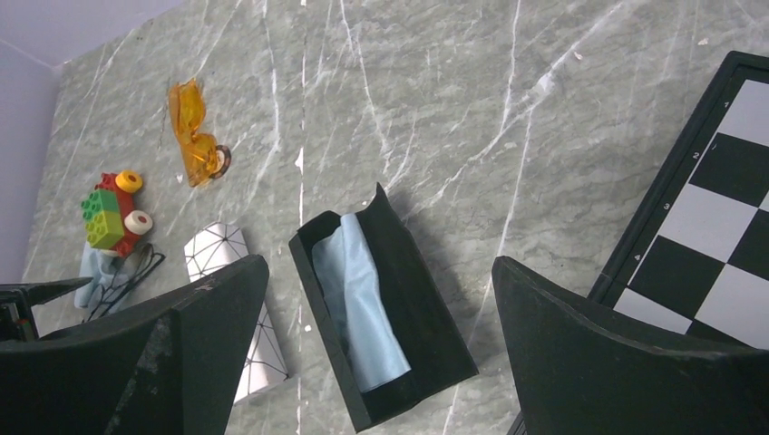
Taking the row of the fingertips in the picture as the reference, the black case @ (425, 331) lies below it.
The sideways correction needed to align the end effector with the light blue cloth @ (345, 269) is 3.3 cm to the left.
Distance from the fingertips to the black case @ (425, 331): 16.3 cm.
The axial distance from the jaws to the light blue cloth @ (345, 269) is 9.5 cm.
